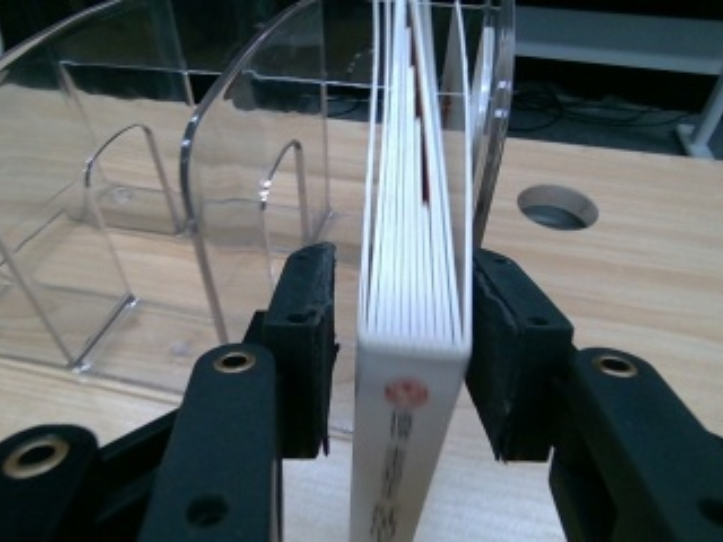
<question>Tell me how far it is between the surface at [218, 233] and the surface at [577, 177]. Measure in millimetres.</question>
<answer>274</answer>
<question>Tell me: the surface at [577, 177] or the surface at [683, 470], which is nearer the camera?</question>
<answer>surface at [683, 470]</answer>
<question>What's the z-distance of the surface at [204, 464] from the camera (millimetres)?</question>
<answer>53</answer>
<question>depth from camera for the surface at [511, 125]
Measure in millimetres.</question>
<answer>1735</answer>
